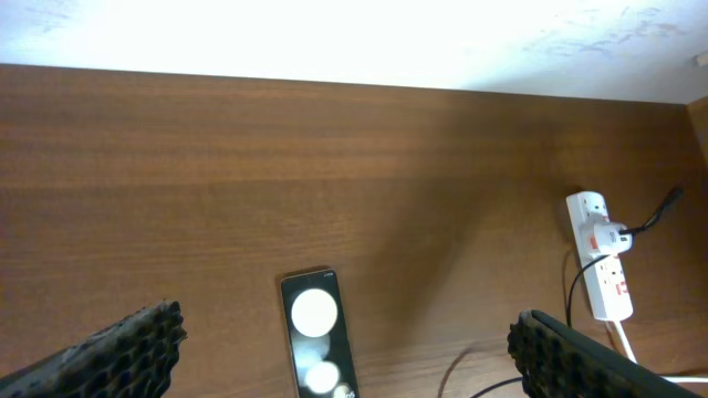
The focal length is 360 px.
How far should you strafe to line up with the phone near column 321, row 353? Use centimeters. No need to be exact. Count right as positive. -4
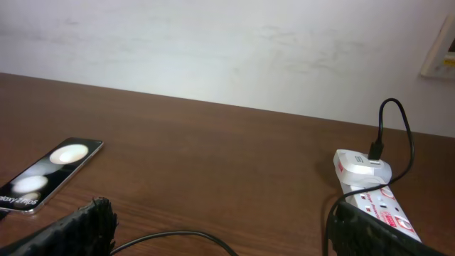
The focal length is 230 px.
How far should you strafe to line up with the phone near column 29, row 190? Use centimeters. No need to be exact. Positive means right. -27
